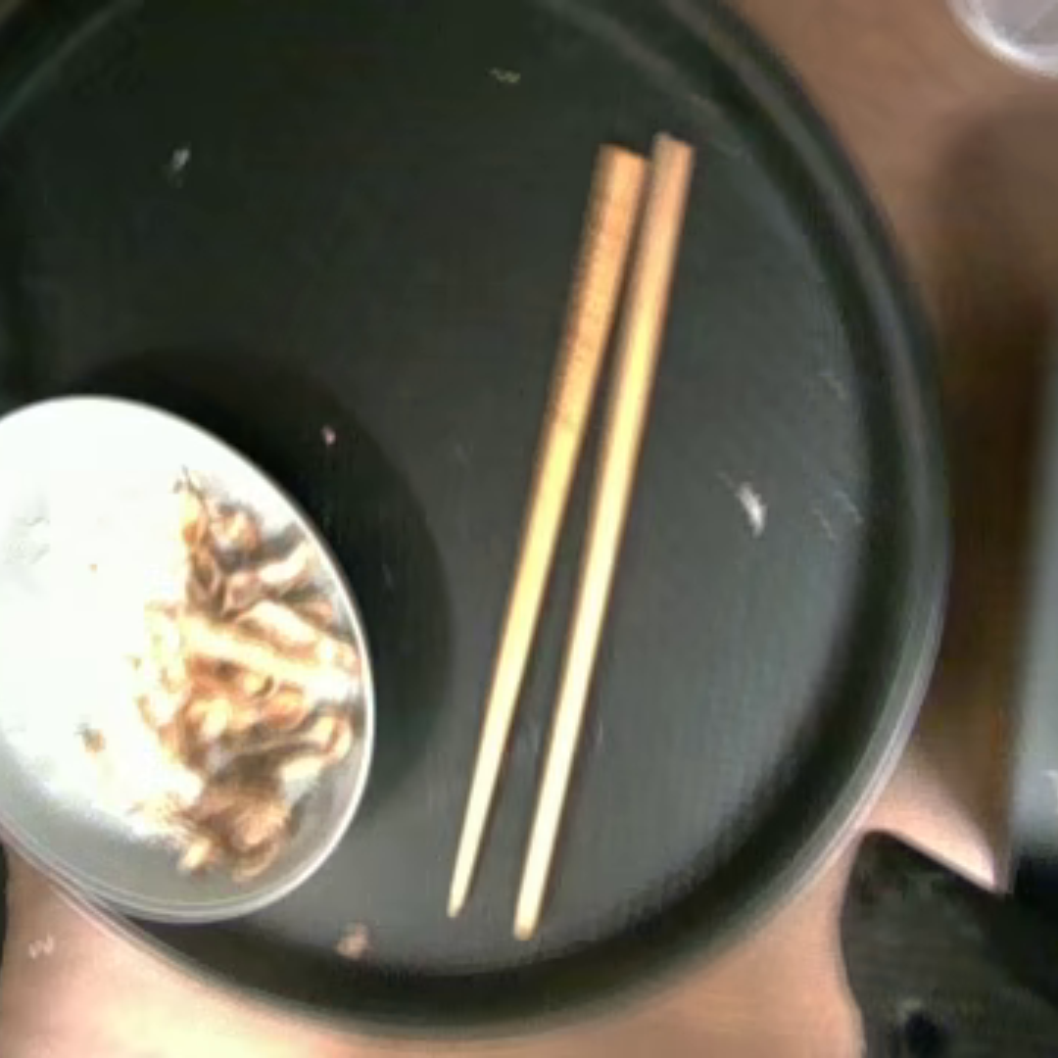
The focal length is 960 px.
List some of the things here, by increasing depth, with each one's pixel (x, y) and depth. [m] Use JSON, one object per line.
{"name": "wooden chopstick", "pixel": [665, 201], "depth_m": 0.253}
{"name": "wooden chopstick", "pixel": [618, 177], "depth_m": 0.255}

